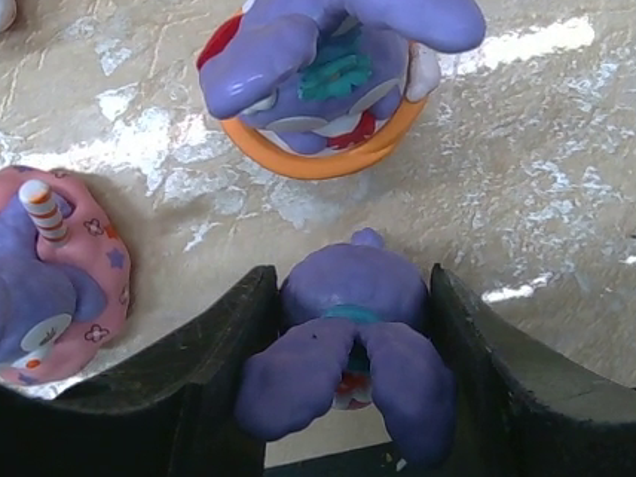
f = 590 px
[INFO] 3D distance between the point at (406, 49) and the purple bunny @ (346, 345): 5.9 centimeters
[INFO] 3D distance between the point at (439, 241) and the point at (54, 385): 13.2 centimeters
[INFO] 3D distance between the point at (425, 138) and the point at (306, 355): 10.0 centimeters
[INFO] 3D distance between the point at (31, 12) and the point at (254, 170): 8.8 centimeters
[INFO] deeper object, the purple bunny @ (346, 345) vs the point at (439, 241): the point at (439, 241)
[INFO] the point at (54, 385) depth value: 19.6 centimeters
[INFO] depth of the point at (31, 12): 18.8 centimeters
